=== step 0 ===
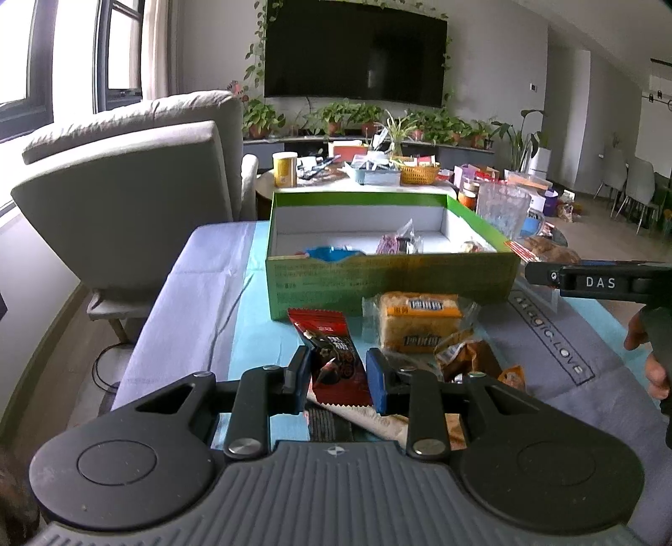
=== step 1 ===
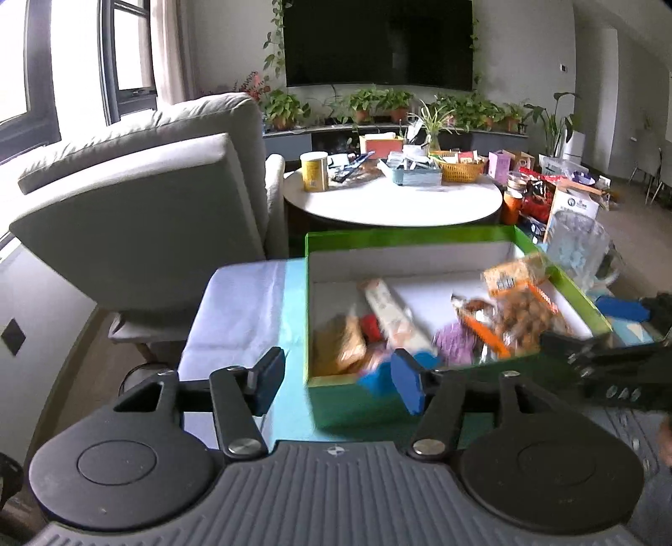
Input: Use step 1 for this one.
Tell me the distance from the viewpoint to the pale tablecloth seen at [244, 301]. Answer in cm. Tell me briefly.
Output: 36.6 cm.
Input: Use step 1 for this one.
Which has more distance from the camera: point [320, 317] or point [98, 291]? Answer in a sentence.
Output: I'd go with point [98, 291].
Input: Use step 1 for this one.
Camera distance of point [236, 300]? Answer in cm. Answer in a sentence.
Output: That's 36.8 cm.
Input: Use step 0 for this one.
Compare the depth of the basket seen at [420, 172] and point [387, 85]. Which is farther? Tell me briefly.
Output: Point [387, 85], I'd say.
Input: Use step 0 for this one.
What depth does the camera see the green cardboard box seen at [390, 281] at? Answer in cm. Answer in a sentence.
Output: The camera is 29.5 cm from the green cardboard box seen at [390, 281].
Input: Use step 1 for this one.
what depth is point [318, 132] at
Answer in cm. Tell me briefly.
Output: Around 213.5 cm.
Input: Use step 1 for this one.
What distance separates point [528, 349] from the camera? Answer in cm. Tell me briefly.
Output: Depth: 21.2 cm.
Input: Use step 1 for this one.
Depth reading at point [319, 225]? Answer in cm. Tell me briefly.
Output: Roughly 85.2 cm.
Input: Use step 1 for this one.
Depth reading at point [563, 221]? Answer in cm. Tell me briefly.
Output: Maybe 31.5 cm.
